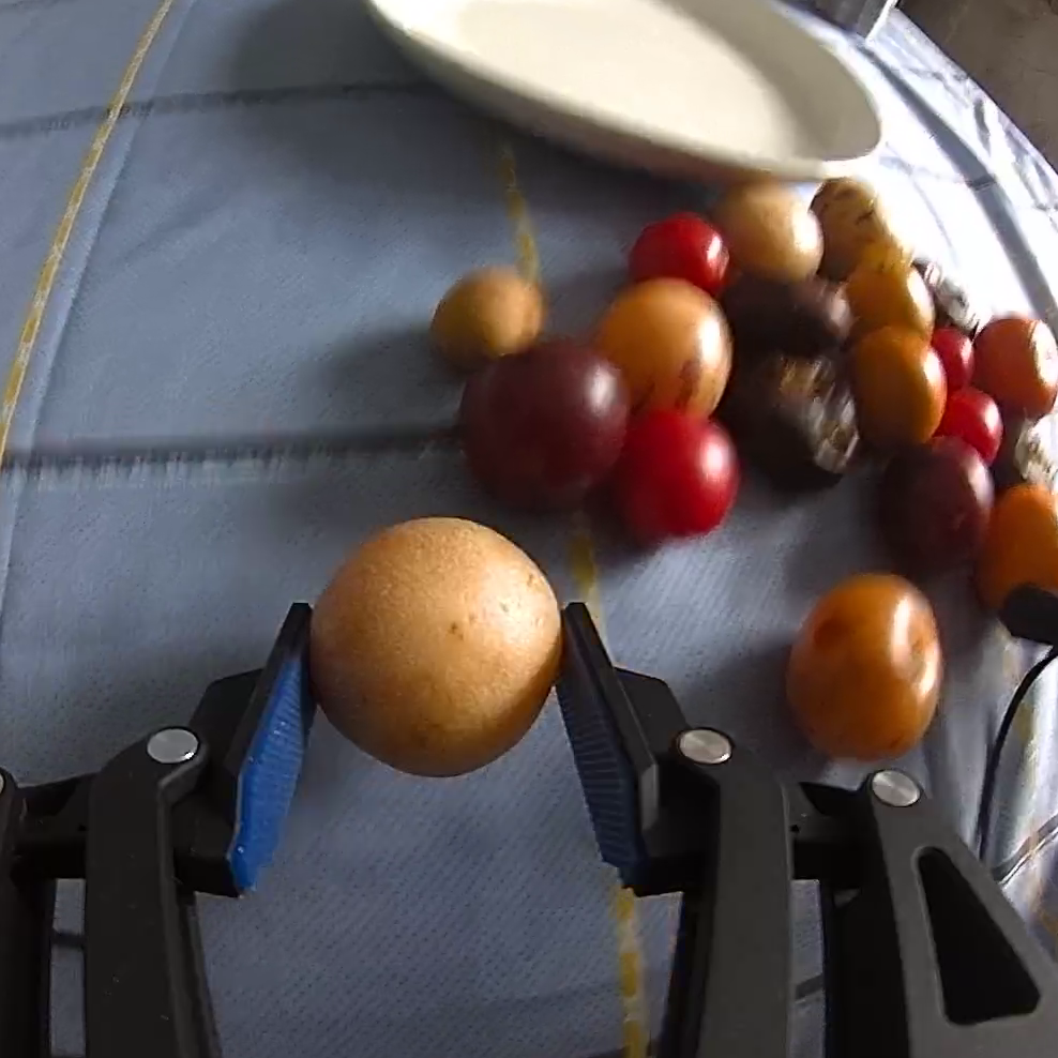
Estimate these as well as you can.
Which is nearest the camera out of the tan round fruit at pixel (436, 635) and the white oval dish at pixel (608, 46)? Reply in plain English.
Of the tan round fruit at pixel (436, 635) and the white oval dish at pixel (608, 46), the lower depth value goes to the tan round fruit.
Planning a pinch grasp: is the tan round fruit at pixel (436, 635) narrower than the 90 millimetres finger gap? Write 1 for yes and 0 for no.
1
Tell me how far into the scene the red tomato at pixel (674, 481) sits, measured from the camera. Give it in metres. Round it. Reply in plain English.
From the lens, the red tomato at pixel (674, 481) is about 0.14 metres away.
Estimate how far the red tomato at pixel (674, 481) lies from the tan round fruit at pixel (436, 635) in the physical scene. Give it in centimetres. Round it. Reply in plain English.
Straight-line distance, the tan round fruit at pixel (436, 635) to the red tomato at pixel (674, 481): 7 centimetres.
